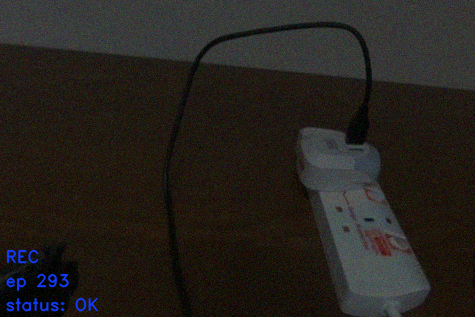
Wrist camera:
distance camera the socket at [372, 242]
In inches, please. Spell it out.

Twelve inches

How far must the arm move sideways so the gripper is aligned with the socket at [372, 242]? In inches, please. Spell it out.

Three inches right

